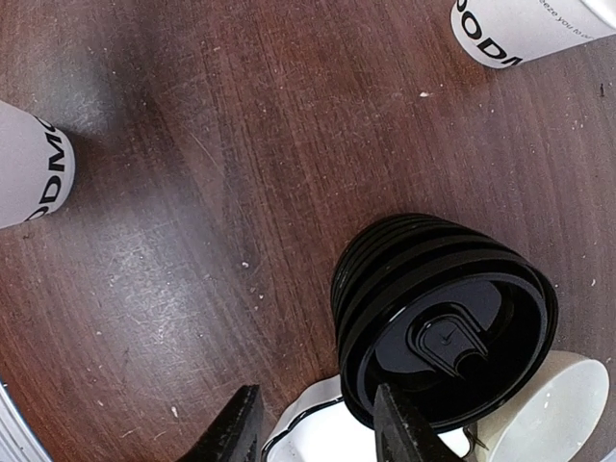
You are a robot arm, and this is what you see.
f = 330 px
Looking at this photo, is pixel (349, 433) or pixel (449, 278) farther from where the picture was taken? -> Pixel (349, 433)
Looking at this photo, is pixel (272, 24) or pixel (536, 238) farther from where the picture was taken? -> Pixel (536, 238)
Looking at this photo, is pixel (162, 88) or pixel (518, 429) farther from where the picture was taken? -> Pixel (518, 429)
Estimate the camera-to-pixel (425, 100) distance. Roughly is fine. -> 187 mm
